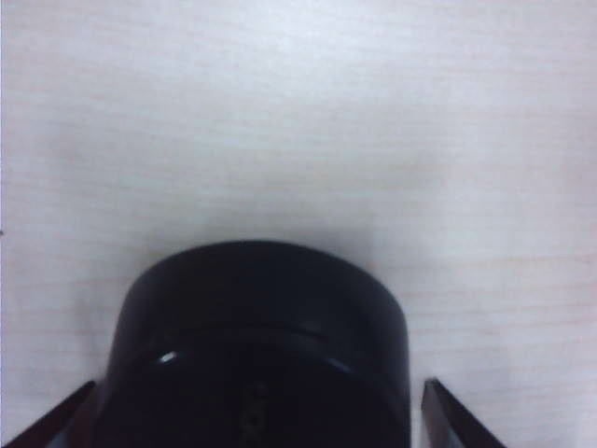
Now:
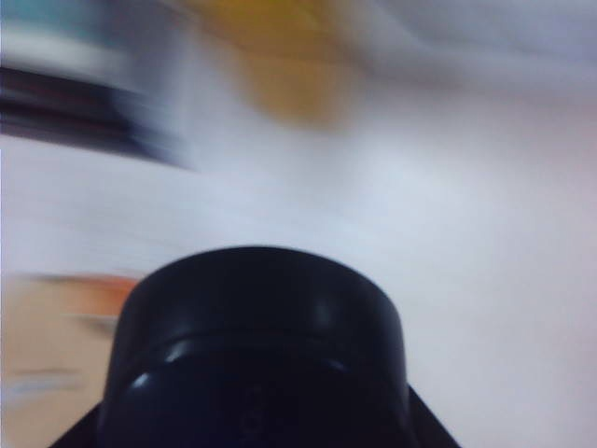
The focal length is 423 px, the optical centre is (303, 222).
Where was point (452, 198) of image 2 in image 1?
out of view
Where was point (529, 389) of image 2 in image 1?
[520, 406]
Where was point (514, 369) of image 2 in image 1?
[481, 372]
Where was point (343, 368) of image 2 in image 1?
on the gripper
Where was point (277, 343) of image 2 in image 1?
on the gripper
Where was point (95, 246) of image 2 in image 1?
out of view
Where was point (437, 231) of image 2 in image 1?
[195, 43]
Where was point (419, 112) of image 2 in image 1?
out of view
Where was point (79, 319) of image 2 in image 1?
out of view
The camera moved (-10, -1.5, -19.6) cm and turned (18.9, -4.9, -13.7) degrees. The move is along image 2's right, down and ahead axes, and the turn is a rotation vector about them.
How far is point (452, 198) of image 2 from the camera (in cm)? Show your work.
Match in image 1: out of view, so can't triangulate
Depth ≈ 29.1 cm
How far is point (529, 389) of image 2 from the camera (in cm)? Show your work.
Match in image 1: (520, 406)
Lens distortion: small
Without the rotation = (520, 406) rotated by (-18.9, 4.9, 13.7) degrees = (549, 700)
Parallax in y = 700 − 389 = 311 px
Pixels from centre = 700 − 222 = 478 px
Depth = (focal length × move down − pixels from centre × move ahead) / parallax = (423 × (-1.5) − 478 × (-19.6)) / 311 = (-634.5 − (-9368.8)) / 311 = 8734.3 / 311 = 28.1 cm
